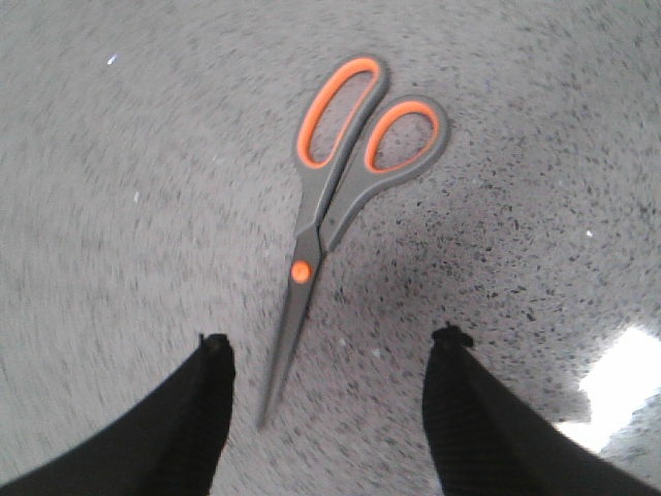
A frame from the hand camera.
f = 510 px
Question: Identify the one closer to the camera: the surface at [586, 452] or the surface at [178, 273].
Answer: the surface at [586, 452]

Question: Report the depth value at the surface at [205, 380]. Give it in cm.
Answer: about 9.0 cm

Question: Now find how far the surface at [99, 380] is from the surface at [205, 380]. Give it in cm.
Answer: about 24.0 cm

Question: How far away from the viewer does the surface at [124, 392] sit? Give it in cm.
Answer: about 28.8 cm

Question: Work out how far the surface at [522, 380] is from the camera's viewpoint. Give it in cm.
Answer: about 22.9 cm

